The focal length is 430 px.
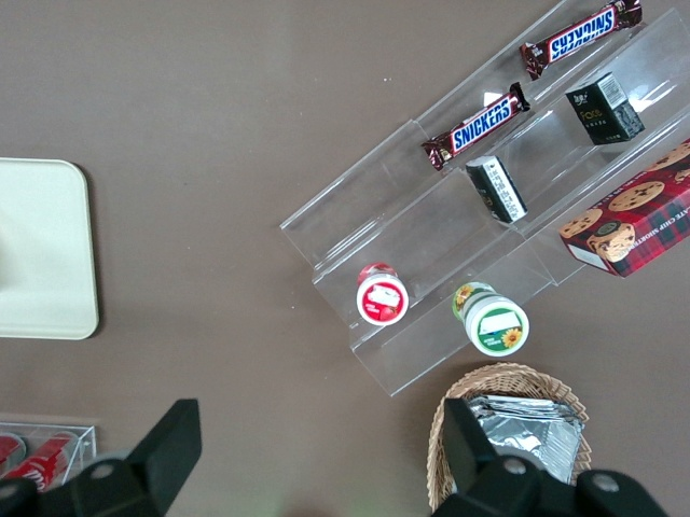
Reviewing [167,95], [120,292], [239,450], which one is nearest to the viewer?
[167,95]

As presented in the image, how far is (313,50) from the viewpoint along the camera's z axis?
0.55m

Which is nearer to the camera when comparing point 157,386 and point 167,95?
point 167,95

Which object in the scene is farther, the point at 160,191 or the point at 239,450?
the point at 239,450

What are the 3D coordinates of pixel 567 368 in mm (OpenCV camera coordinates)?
(324, 171, 646)

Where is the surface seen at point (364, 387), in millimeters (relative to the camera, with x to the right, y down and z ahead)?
(20, 200, 647)

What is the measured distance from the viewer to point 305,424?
65.9cm

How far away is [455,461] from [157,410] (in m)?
0.65

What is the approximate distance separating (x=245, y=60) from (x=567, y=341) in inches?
23.65

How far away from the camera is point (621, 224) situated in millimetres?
367

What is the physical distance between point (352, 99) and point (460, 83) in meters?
0.14

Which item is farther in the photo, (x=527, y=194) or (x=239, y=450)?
(x=239, y=450)

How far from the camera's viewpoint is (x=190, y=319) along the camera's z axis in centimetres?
62.6

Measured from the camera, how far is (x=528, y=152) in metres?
0.58

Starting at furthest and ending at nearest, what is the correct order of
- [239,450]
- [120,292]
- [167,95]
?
[239,450] > [120,292] > [167,95]

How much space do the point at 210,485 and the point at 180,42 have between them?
2.111 feet

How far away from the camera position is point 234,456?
0.67 meters

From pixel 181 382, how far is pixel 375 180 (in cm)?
41.8

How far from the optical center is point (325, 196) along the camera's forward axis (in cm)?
58.7

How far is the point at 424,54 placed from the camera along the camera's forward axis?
0.56 m

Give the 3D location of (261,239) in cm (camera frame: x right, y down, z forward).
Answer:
(-12.7, -2.2, 60.3)

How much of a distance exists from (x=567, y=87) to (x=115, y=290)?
663 mm

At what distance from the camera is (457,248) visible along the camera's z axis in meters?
0.60
